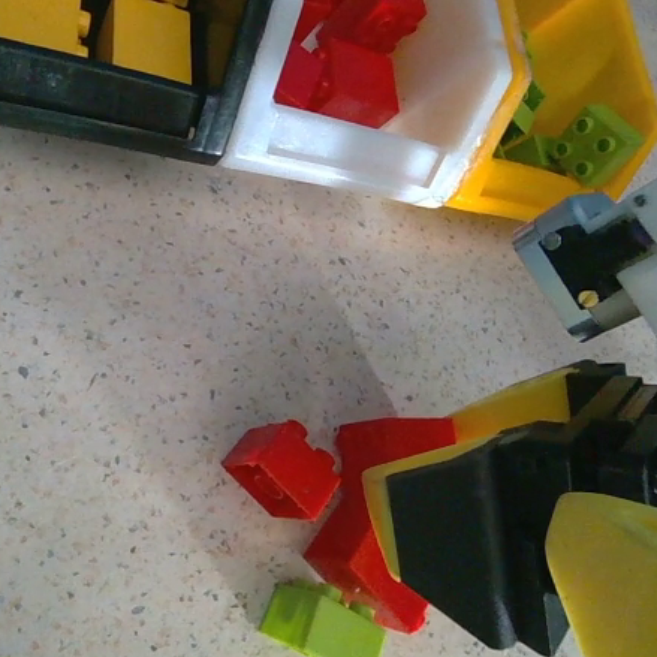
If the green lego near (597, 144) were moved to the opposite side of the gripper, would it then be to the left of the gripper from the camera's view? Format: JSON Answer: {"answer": "yes"}
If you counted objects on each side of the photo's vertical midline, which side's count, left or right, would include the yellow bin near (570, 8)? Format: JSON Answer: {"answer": "right"}
